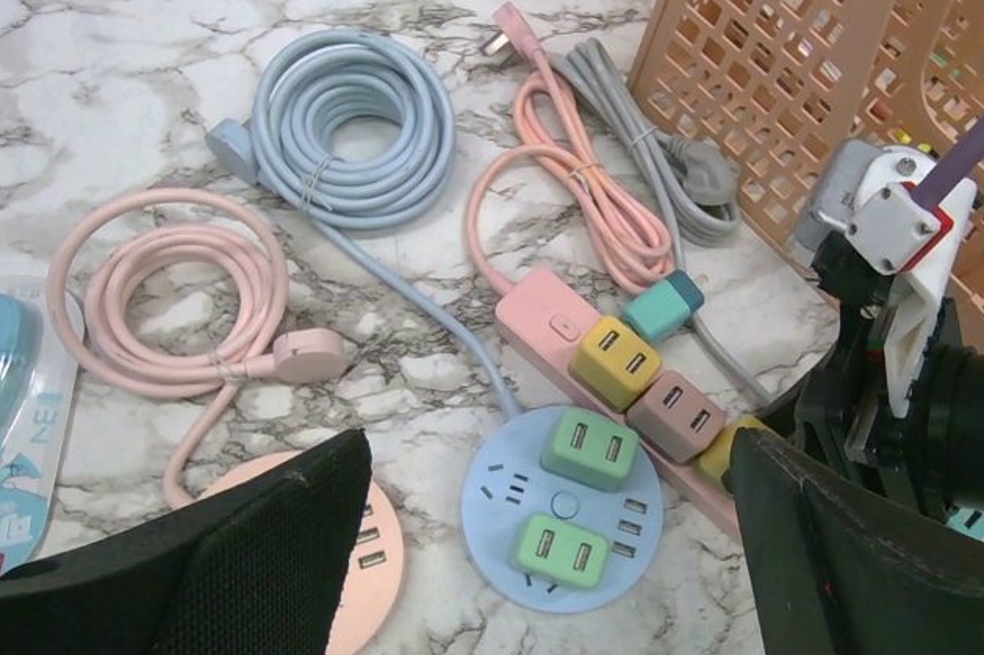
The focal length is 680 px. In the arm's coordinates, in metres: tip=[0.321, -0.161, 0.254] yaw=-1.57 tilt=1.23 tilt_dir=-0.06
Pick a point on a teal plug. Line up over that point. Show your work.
Teal plug: at (593, 444)
Spot straight below the gripper: (489, 536)
Offset right in the image ≈ 0.045 m
Offset up in the image ≈ 0.039 m
Image right, in the arm's axes = (cos(yaw), sin(yaw)) = (cos(-1.57), sin(-1.57)) = (0.001, -1.000)
Image up, in the arm's axes = (-sin(yaw), cos(yaw)) = (1.000, 0.001)
Move = offset right × image right + offset up × image up = 0.045 × (0.001, -1.000) + 0.039 × (1.000, 0.001) = (0.039, -0.045) m
Target = tip + move = (0.321, -0.161) + (0.039, -0.045) = (0.360, -0.206) m
Distance to move = √(0.039² + (-0.045)²) = 0.060 m
Lined up already (within 0.02 m)? 0.060 ≥ 0.02, so no
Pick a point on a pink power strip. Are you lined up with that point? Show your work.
Pink power strip: at (546, 314)
Spot straight below the gripper: (489, 536)
Offset right in the image ≈ 0.027 m
Offset up in the image ≈ 0.124 m
Image right, in the arm's axes = (cos(yaw), sin(yaw)) = (cos(-1.57), sin(-1.57)) = (0.001, -1.000)
Image up, in the arm's axes = (-sin(yaw), cos(yaw)) = (1.000, 0.001)
Move = offset right × image right + offset up × image up = 0.027 × (0.001, -1.000) + 0.124 × (1.000, 0.001) = (0.124, -0.027) m
Target = tip + move = (0.321, -0.161) + (0.124, -0.027) = (0.445, -0.188) m
Distance to move = √(0.124² + (-0.027)²) = 0.127 m
Lined up (within 0.02 m)? 0.127 ≥ 0.02, so no
